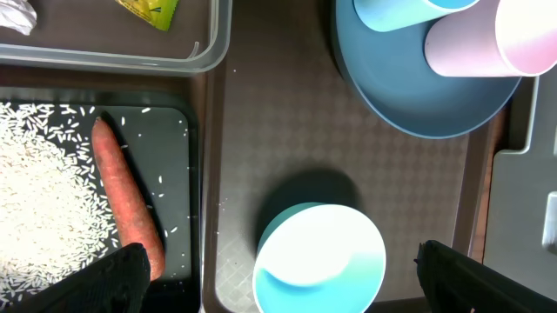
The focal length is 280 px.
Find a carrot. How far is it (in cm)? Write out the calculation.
Pixel: (134, 221)
Edges: (95, 123), (155, 278)
Apparent size = √((155 − 95)² + (278 − 123)²) = 166 px
Real size ≈ 13.1 cm
Depth = focal length × real size / apparent size = 280 × 13.1 / 166 = 22.1 cm
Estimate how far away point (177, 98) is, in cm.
23.4
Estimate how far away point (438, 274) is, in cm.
8.2
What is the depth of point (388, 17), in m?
0.23
